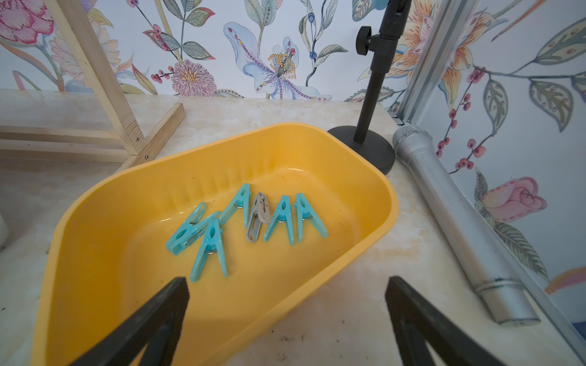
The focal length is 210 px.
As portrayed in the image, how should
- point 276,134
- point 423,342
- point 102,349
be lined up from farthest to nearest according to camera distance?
point 276,134
point 423,342
point 102,349

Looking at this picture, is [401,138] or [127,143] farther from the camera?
[401,138]

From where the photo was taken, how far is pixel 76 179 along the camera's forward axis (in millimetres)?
261

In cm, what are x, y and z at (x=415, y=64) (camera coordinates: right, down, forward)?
(26.2, -20.9, 41.3)

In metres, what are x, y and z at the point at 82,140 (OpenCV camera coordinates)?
(-0.254, -0.040, 0.254)

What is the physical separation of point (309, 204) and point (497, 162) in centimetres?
28.5

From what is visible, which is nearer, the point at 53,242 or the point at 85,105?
the point at 53,242

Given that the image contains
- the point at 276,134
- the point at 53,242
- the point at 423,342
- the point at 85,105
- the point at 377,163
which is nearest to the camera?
the point at 423,342

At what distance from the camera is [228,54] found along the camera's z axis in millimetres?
397

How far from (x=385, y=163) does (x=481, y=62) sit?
0.732 ft

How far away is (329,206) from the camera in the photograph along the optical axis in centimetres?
24.2

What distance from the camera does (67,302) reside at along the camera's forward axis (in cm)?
11.8

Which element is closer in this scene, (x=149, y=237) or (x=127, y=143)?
(x=149, y=237)

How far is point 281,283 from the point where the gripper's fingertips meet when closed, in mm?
93

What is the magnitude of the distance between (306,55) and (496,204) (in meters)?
0.382

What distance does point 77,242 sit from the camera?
145 millimetres

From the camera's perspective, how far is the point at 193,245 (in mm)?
200

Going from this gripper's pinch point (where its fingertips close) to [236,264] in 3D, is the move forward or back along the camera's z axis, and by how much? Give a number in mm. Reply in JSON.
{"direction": "forward", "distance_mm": 94}

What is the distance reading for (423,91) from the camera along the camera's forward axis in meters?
0.414

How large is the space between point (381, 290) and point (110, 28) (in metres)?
0.559

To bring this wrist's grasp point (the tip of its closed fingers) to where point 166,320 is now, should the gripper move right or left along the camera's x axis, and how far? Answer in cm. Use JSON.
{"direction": "left", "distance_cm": 4.8}

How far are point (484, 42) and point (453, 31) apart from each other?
0.061m

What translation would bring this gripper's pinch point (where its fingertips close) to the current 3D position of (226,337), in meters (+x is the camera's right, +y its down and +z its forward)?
(-0.045, 0.061, 0.057)

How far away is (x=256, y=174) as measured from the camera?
26.2cm

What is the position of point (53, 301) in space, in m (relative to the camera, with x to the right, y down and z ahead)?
(-0.126, 0.064, 0.111)

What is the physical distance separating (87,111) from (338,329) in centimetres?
51.8

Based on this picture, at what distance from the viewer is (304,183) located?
26.5 centimetres
